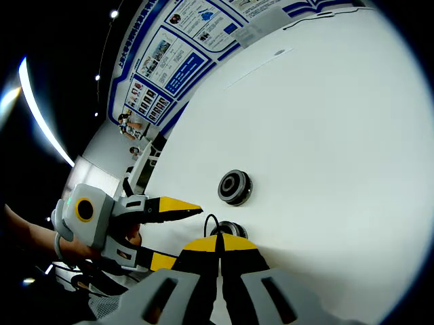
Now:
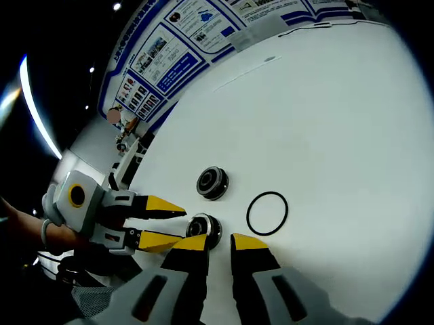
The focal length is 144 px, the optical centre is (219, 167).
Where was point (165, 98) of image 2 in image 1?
[175, 100]
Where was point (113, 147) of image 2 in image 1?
[126, 152]
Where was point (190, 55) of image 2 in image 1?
[195, 55]
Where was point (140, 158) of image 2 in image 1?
[154, 160]
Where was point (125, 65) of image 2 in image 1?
[131, 70]
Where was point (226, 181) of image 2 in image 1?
[249, 184]
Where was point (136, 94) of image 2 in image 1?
[145, 98]
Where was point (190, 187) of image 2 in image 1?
[210, 192]
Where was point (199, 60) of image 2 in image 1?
[205, 60]
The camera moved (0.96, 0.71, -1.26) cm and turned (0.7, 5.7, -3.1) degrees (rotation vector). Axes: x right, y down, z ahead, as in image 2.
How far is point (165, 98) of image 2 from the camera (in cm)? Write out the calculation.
Match in image 1: (175, 100)
Lens distortion: too large to triangulate
Depth by eye ~ 249.5 cm
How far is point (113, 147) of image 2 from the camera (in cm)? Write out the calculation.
Match in image 1: (126, 152)
Lens distortion: too large to triangulate
Depth by eye ~ 334.7 cm
